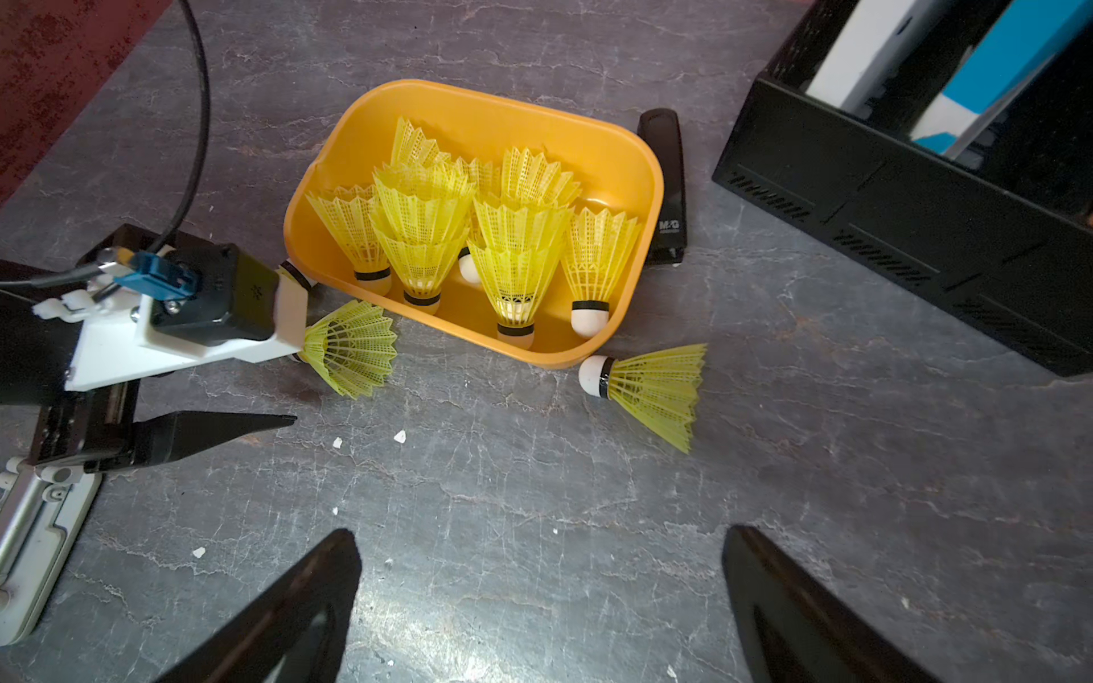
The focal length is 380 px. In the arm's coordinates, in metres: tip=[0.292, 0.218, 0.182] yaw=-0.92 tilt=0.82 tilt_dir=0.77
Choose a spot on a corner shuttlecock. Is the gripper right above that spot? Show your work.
Corner shuttlecock: pixel (605, 233)
Spot straight below the gripper: (573, 511)
Error right in the image ≈ 0.027 m
Error up in the image ≈ 0.159 m
Image right, in the arm's axes = (cos(yaw), sin(yaw)) = (cos(-0.92), sin(-0.92)) = (0.606, -0.796)
Image up, in the arm's axes = (-sin(yaw), cos(yaw)) = (0.796, 0.606)
Move = error right * image right + error up * image up = 0.027 * (0.606, -0.796) + 0.159 * (0.796, 0.606) = (0.143, 0.075) m
Goal = tip + move = (0.292, 0.218) + (0.143, 0.075) = (0.435, 0.293) m
Distance to move = sqrt(0.143^2 + 0.075^2) = 0.161 m
Lined up (within 0.02 m)? 0.161 >= 0.02, so no
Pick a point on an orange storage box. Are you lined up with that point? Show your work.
Orange storage box: pixel (476, 124)
Spot straight below the gripper: (573, 511)
Error right in the image ≈ -0.067 m
Error up in the image ≈ 0.262 m
Image right, in the arm's axes = (cos(yaw), sin(yaw)) = (cos(-0.92), sin(-0.92)) = (0.606, -0.796)
Image up, in the arm's axes = (-sin(yaw), cos(yaw)) = (0.796, 0.606)
Move = error right * image right + error up * image up = -0.067 * (0.606, -0.796) + 0.262 * (0.796, 0.606) = (0.168, 0.212) m
Goal = tip + move = (0.292, 0.218) + (0.168, 0.212) = (0.460, 0.430) m
Distance to move = sqrt(0.168^2 + 0.212^2) = 0.270 m
Lined up (within 0.02 m)? 0.270 >= 0.02, so no
